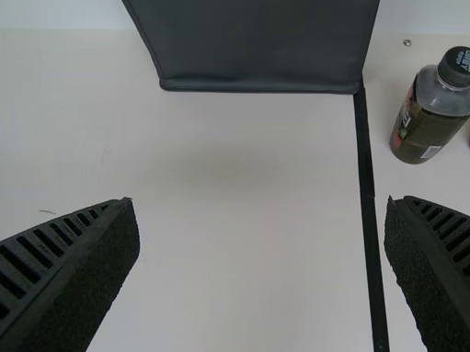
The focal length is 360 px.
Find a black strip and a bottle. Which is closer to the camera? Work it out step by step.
Black strip: at (361, 133), depth ≈ 51.2 cm
Bottle: at (439, 104), depth ≈ 38.4 cm
Comparison: 38.4 < 51.2
Answer: bottle
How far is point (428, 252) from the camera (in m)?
0.085
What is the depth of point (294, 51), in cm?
47.1
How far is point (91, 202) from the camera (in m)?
0.465
